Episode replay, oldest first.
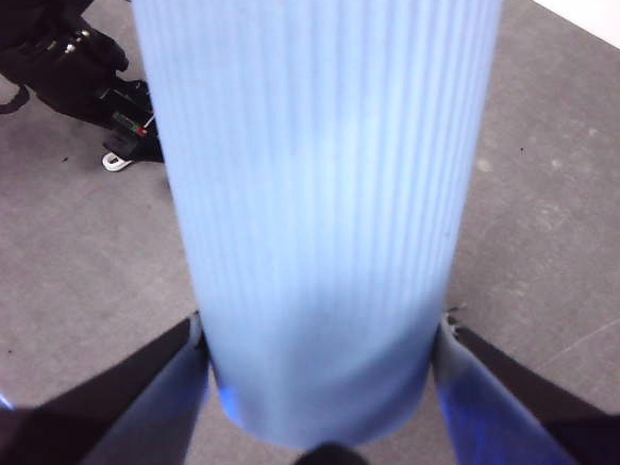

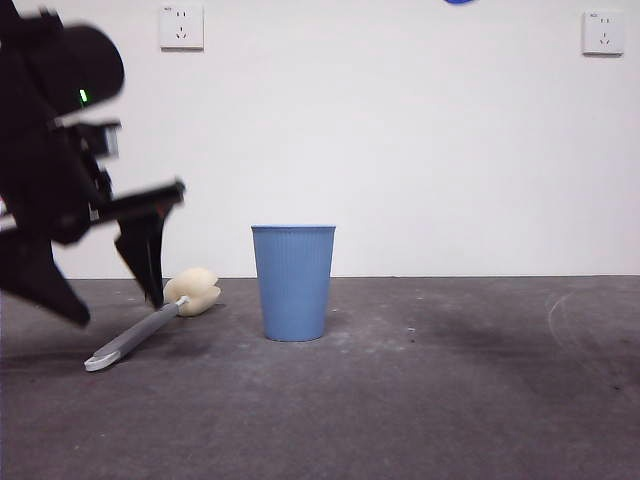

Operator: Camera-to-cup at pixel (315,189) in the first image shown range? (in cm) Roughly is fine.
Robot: ~8 cm
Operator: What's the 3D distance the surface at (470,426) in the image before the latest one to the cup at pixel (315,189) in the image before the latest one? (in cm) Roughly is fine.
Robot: ~6 cm
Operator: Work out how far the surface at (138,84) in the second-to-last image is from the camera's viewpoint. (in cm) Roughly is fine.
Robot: ~40 cm
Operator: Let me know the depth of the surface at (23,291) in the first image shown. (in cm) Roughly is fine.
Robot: ~36 cm
